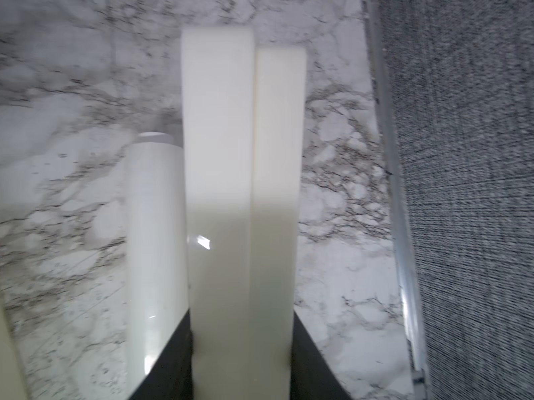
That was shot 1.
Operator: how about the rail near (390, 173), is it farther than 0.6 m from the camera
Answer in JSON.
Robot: {"estimate": false}
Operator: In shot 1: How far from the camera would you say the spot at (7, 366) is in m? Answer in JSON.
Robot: {"estimate_m": 0.218}
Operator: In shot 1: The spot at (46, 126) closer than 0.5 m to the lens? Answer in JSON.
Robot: {"estimate": true}
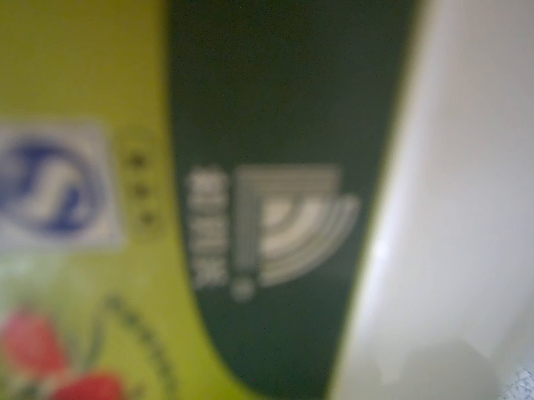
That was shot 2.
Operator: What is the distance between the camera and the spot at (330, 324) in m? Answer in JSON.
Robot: {"estimate_m": 0.071}
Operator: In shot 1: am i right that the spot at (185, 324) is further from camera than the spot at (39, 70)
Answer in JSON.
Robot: {"estimate": false}
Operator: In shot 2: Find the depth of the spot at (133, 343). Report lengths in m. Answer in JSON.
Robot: {"estimate_m": 0.055}
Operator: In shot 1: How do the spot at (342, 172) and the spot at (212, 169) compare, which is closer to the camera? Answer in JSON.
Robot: {"estimate": "spot at (212, 169)"}
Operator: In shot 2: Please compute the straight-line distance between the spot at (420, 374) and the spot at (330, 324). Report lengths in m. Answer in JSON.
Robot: {"estimate_m": 0.045}
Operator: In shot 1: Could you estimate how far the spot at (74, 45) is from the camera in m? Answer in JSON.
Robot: {"estimate_m": 0.267}
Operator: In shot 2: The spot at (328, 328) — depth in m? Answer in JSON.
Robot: {"estimate_m": 0.071}
